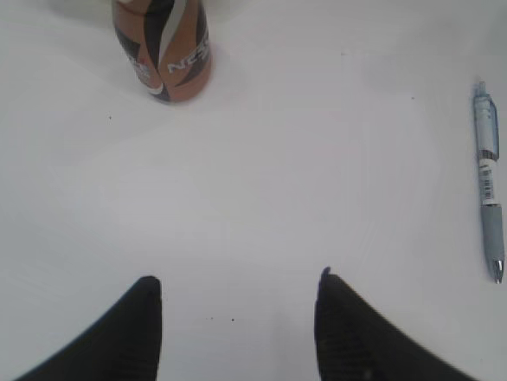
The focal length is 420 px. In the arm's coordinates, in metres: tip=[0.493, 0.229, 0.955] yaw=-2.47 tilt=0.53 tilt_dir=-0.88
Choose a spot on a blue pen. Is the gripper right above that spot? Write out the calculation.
Blue pen: pixel (490, 195)
Where the gripper would land: (236, 280)
Gap right in the picture ≈ 0.183 m
Gap up in the picture ≈ 0.064 m
Picture right, in the arm's axes = (cos(yaw), sin(yaw)) = (cos(-2.47), sin(-2.47)) = (-0.783, -0.622)
Picture up, in the arm's axes = (-sin(yaw), cos(yaw)) = (0.622, -0.783)
Move = gap right * picture right + gap up * picture up = 0.183 * (-0.783, -0.622) + 0.064 * (0.622, -0.783) = (-0.103, -0.164) m
New position = tip + move = (0.493, 0.229) + (-0.103, -0.164) = (0.390, 0.065) m
Length of the move = sqrt((-0.103)^2 + (-0.164)^2) = 0.194 m
Lined up (within 0.02 m)? 0.194 >= 0.02, so no
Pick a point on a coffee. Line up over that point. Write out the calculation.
Coffee: pixel (165, 52)
Where the gripper would land: (236, 280)
Gap right in the picture ≈ -0.045 m
Gap up in the picture ≈ 0.137 m
Picture right, in the arm's axes = (cos(yaw), sin(yaw)) = (cos(-2.47), sin(-2.47)) = (-0.783, -0.622)
Picture up, in the arm's axes = (-sin(yaw), cos(yaw)) = (0.622, -0.783)
Move = gap right * picture right + gap up * picture up = -0.045 * (-0.783, -0.622) + 0.137 * (0.622, -0.783) = (0.120, -0.079) m
New position = tip + move = (0.493, 0.229) + (0.120, -0.079) = (0.613, 0.150) m
Length of the move = sqrt(0.120^2 + (-0.079)^2) = 0.144 m
Lined up already (within 0.02 m)? 0.144 >= 0.02, so no
